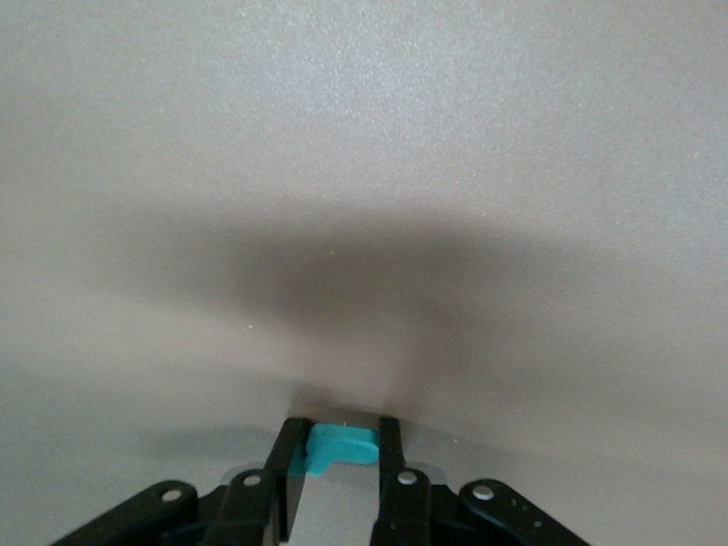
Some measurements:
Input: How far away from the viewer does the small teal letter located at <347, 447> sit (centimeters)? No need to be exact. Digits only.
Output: 15
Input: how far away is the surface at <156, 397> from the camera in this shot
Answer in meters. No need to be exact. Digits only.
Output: 0.15
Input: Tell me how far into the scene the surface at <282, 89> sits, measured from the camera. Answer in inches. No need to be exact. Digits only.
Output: 5
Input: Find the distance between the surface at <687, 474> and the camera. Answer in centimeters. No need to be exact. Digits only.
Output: 16
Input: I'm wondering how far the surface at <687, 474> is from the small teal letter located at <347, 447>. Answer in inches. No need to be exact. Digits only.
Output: 5
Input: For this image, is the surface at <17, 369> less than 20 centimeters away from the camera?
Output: yep
